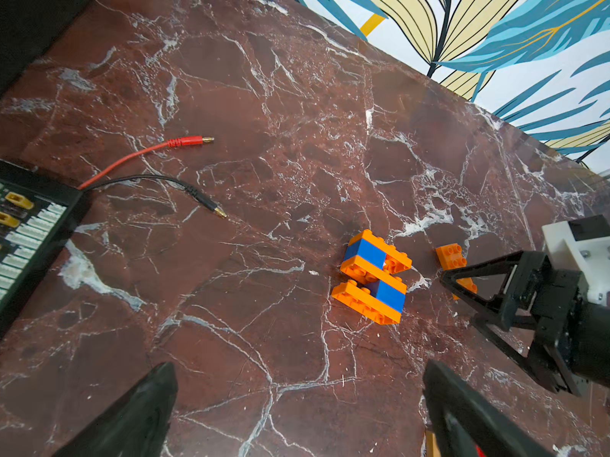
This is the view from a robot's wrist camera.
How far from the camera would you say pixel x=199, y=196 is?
25 cm
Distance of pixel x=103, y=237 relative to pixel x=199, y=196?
8 cm
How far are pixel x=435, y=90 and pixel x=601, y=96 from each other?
31 cm
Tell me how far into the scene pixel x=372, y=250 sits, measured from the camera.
27 cm
